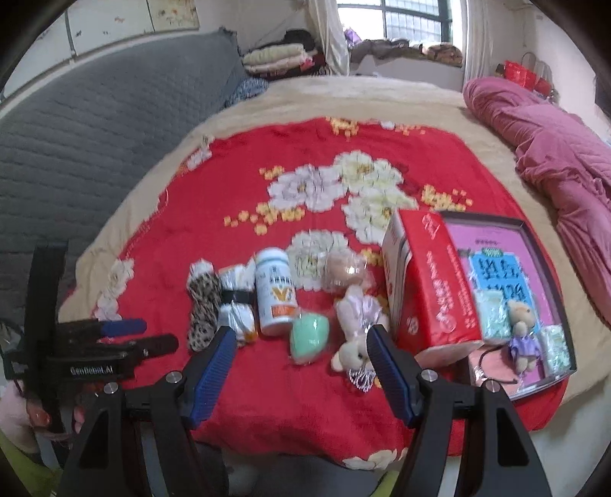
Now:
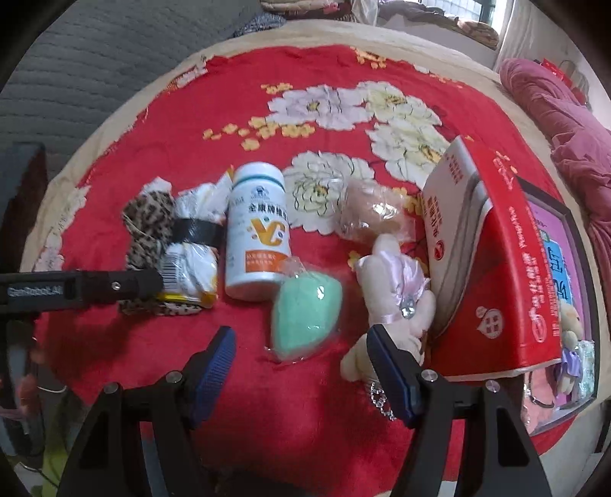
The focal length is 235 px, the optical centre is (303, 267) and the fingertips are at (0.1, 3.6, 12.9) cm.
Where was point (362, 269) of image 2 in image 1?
[337, 308]
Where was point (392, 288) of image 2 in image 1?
[356, 316]
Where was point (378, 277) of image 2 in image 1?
[346, 311]
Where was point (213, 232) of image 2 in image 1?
[248, 296]
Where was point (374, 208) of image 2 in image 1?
[343, 271]
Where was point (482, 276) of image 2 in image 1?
[408, 300]
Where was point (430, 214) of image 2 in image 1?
[385, 265]
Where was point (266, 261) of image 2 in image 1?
[284, 310]
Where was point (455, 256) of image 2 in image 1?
[396, 291]
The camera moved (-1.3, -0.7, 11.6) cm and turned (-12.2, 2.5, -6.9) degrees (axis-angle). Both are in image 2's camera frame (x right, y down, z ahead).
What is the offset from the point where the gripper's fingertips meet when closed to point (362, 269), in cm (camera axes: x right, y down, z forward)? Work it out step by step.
Match in image 1: (337, 308)
Lens distortion: small
Without the rotation = (337, 308) rotated by (12.2, -2.5, 6.9) degrees = (324, 261)
Parallax in x = 324 − 362 = -38 px
Pixels from centre = 324 − 303 = 21 px
Depth = (focal length × move right − pixels from centre × move ahead) / parallax = (235 × (-1.3) − 21 × 11.6) / (-38) = (-305.5 − 243.6) / (-38) = -549.1 / (-38) = 14.5 cm
Right of the camera = (x − centre x) × depth / focal length = (362 − 303) × 14.5 / 235 = 3.6 cm
Down from the camera = (y − centre y) × depth / focal length = (269 − 267) × 14.5 / 235 = 0.1 cm
From the fingertips = (right, down, depth) − fingertips = (3.6, 0.1, 14.5) − (0.1, 3.6, 12.9) = (3.5, -3.5, 1.6) cm
Between the fingers? no
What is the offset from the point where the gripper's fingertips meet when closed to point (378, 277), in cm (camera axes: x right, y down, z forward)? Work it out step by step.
Match in image 1: (346, 311)
Lens distortion: small
Without the rotation = (346, 311) rotated by (12.2, -2.5, 6.9) degrees = (332, 265)
Parallax in x = 332 − 378 = -46 px
Pixels from centre = 332 − 303 = 29 px
Depth = (focal length × move right − pixels from centre × move ahead) / parallax = (235 × (-1.3) − 29 × 11.6) / (-46) = (-305.5 − 336.4) / (-46) = -641.9 / (-46) = 14.0 cm
Right of the camera = (x − centre x) × depth / focal length = (378 − 303) × 14.0 / 235 = 4.5 cm
Down from the camera = (y − centre y) × depth / focal length = (277 − 267) × 14.0 / 235 = 0.6 cm
From the fingertips = (right, down, depth) − fingertips = (4.5, 0.6, 14.0) − (0.1, 3.6, 12.9) = (4.4, -3.0, 1.1) cm
Between the fingers? no
